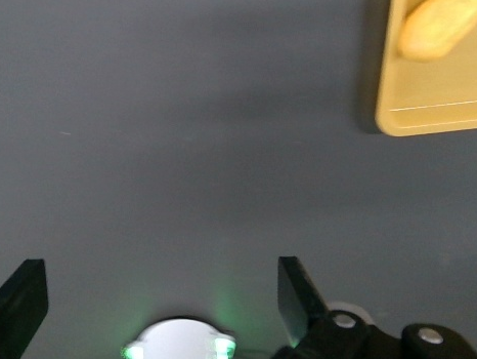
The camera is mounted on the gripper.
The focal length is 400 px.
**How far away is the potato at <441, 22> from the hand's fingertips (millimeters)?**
407 mm

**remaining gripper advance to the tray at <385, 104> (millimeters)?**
328 mm

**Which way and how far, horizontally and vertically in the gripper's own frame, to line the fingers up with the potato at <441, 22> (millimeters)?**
right 272 mm, then up 156 mm

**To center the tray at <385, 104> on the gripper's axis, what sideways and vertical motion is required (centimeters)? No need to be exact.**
right 25 cm, then up 7 cm

